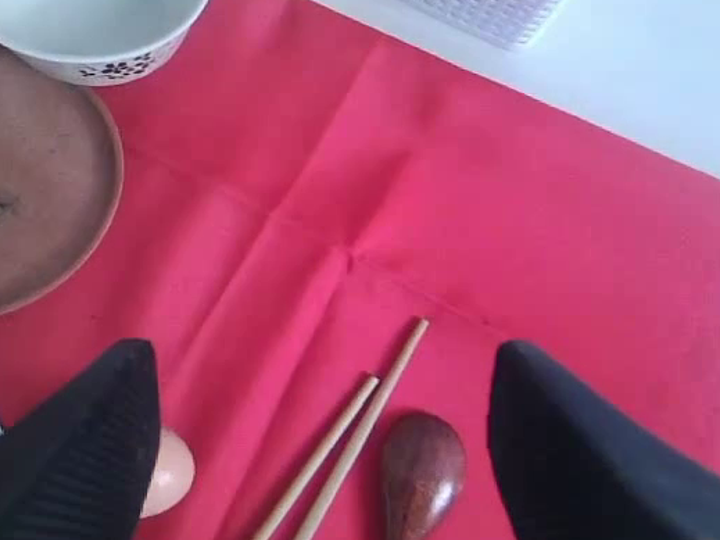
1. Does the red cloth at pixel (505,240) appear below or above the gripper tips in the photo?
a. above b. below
a.
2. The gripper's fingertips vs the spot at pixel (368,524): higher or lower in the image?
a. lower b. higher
b.
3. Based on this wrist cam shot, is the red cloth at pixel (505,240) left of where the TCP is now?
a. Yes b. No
b.
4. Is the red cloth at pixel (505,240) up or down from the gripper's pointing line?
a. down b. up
a.
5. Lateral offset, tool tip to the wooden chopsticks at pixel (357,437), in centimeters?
Right 1.8 centimeters.
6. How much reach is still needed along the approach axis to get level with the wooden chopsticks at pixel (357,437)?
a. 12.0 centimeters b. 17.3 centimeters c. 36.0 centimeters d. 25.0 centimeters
b.
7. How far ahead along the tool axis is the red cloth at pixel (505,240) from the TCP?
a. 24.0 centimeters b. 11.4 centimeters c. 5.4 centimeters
a.
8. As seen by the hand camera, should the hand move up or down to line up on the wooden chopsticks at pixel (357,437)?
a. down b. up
a.
